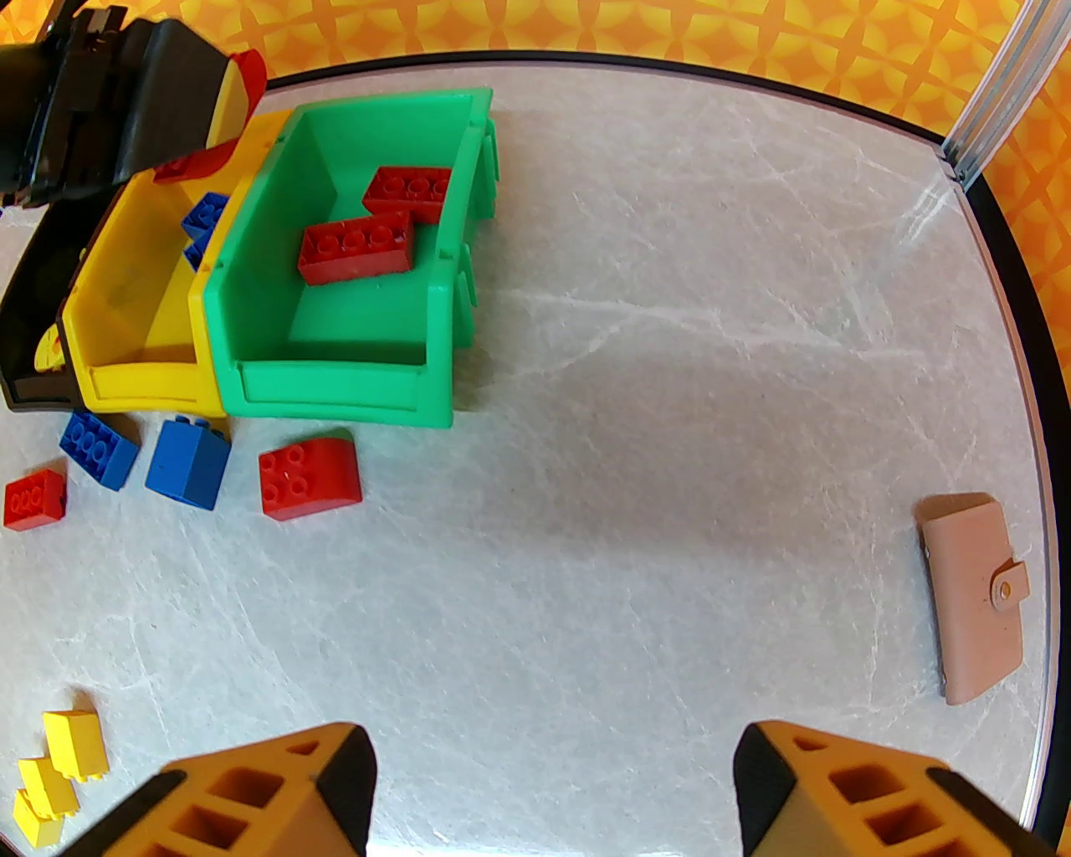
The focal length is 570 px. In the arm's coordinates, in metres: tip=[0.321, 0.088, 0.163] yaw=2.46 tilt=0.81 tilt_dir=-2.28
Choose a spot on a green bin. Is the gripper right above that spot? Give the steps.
Green bin: pixel (329, 147)
Where the gripper would land: (538, 683)
Offset right in the picture ≈ -0.124 m
Offset up in the picture ≈ 0.286 m
Picture right, in the arm's axes = (cos(yaw), sin(yaw)) = (cos(2.46), sin(2.46)) = (-0.777, 0.630)
Picture up, in the arm's axes = (-sin(yaw), cos(yaw)) = (-0.630, -0.777)
Move = offset right × picture right + offset up × picture up = -0.124 × (-0.777, 0.630) + 0.286 × (-0.630, -0.777) = (-0.084, -0.300) m
New position = tip + move = (0.321, 0.088) + (-0.084, -0.300) = (0.237, -0.212) m
Length of the move = √((-0.084)² + (-0.300)²) = 0.312 m
Lined up (within 0.02 m)? 0.312 ≥ 0.02, so no
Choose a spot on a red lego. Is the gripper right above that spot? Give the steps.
Red lego: pixel (310, 477)
Where the gripper would land: (538, 683)
Offset right in the picture ≈ -0.107 m
Offset up in the picture ≈ 0.092 m
Picture right, in the arm's axes = (cos(yaw), sin(yaw)) = (cos(2.46), sin(2.46)) = (-0.777, 0.630)
Picture up, in the arm's axes = (-sin(yaw), cos(yaw)) = (-0.630, -0.777)
Move = offset right × picture right + offset up × picture up = -0.107 × (-0.777, 0.630) + 0.092 × (-0.630, -0.777) = (0.025, -0.139) m
New position = tip + move = (0.321, 0.088) + (0.025, -0.139) = (0.346, -0.051) m
Length of the move = √(0.025² + (-0.139)²) = 0.141 m
Lined up (within 0.02 m)? 0.141 ≥ 0.02, so no
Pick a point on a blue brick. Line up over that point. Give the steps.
Blue brick: pixel (191, 454)
Where the gripper would land: (538, 683)
Offset right in the picture ≈ -0.175 m
Offset up in the picture ≈ 0.100 m
Picture right, in the arm's axes = (cos(yaw), sin(yaw)) = (cos(2.46), sin(2.46)) = (-0.777, 0.630)
Picture up, in the arm's axes = (-sin(yaw), cos(yaw)) = (-0.630, -0.777)
Move = offset right × picture right + offset up × picture up = -0.175 × (-0.777, 0.630) + 0.100 × (-0.630, -0.777) = (0.073, -0.188) m
New position = tip + move = (0.321, 0.088) + (0.073, -0.188) = (0.394, -0.100) m
Length of the move = √(0.073² + (-0.188)²) = 0.202 m
Already lined up (within 0.02 m)? 0.202 ≥ 0.02, so no
